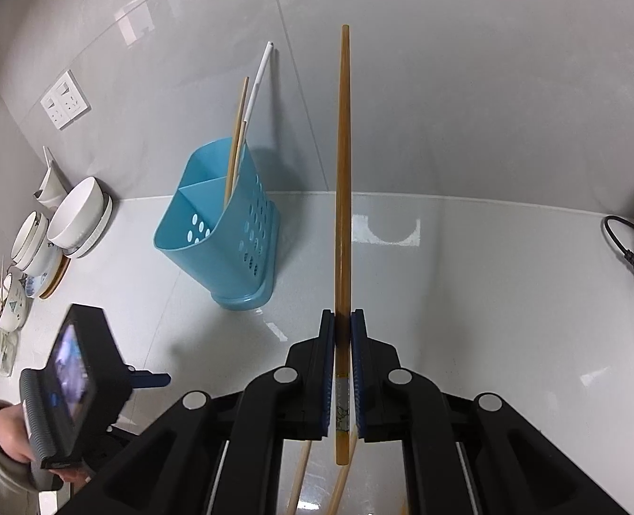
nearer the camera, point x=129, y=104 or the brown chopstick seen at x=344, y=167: The brown chopstick seen at x=344, y=167
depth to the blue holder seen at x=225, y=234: 0.249 metres
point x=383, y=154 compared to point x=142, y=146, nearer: Point x=383, y=154
